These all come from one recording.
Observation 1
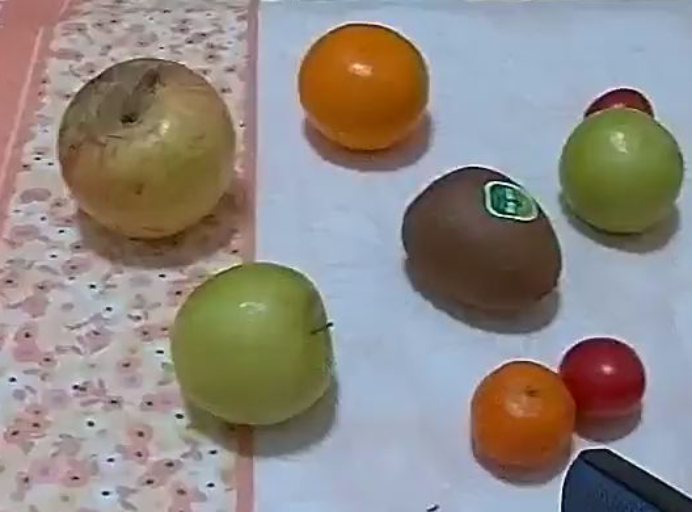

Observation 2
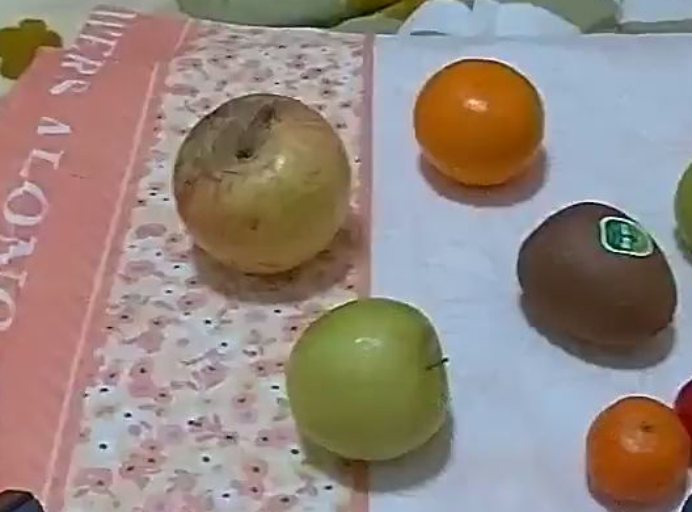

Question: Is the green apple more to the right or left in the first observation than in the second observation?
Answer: left

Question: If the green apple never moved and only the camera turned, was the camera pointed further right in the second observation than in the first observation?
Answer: no

